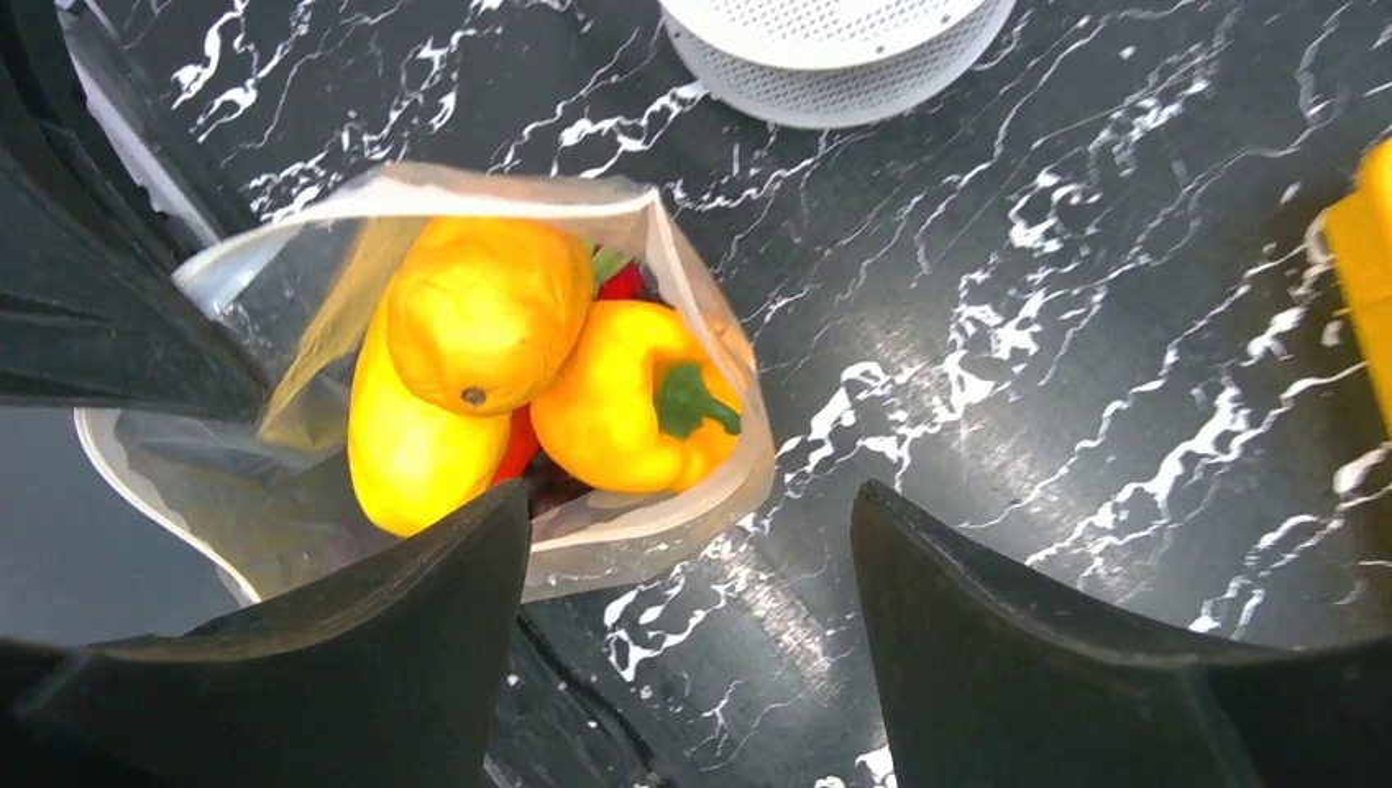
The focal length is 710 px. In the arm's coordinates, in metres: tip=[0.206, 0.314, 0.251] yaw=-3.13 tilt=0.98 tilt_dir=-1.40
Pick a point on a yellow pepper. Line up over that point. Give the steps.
Yellow pepper: pixel (636, 414)
Where the gripper would land: (743, 483)
Gap right in the picture ≈ -0.036 m
Gap up in the picture ≈ 0.022 m
Picture right, in the arm's axes = (cos(yaw), sin(yaw)) = (cos(-3.13), sin(-3.13)) = (-1.000, -0.012)
Picture up, in the arm's axes = (-sin(yaw), cos(yaw)) = (0.012, -1.000)
Move = gap right × picture right + gap up × picture up = -0.036 × (-1.000, -0.012) + 0.022 × (0.012, -1.000) = (0.036, -0.022) m
Goal = tip + move = (0.206, 0.314) + (0.036, -0.022) = (0.242, 0.292) m
Distance to move = √(0.036² + (-0.022)²) = 0.042 m
Already lined up (within 0.02 m)? 0.042 ≥ 0.02, so no
